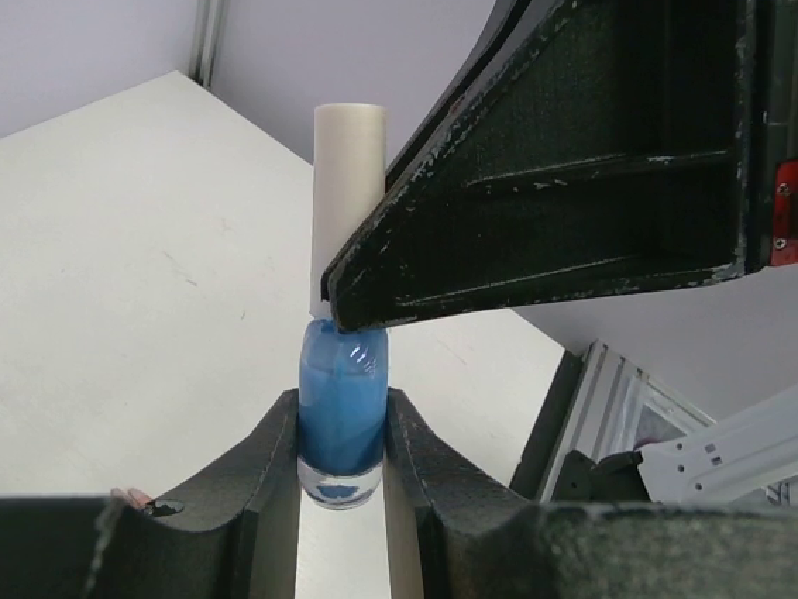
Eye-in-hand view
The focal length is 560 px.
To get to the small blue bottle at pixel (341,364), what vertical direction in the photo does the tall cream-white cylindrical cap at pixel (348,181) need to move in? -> down
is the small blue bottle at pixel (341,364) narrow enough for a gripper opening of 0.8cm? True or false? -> false
